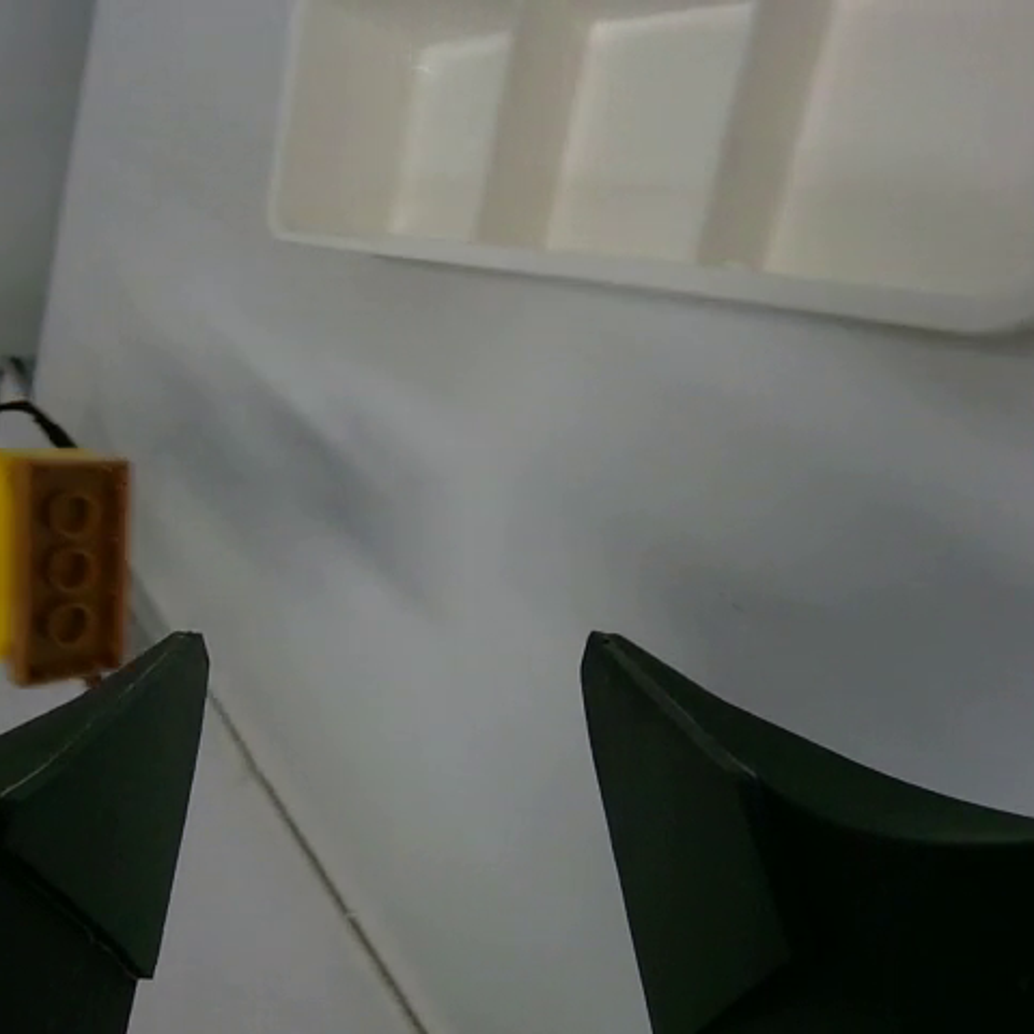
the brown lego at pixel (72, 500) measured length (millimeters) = 61
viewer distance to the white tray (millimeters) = 223
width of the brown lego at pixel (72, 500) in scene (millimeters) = 30
